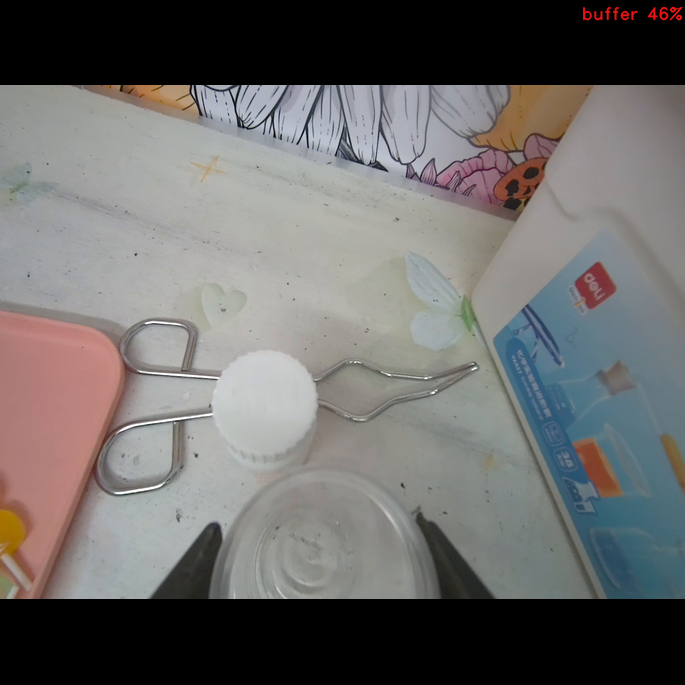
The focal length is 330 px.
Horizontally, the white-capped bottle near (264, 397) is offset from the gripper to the left.
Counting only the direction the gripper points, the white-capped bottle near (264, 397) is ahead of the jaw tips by 5 cm.
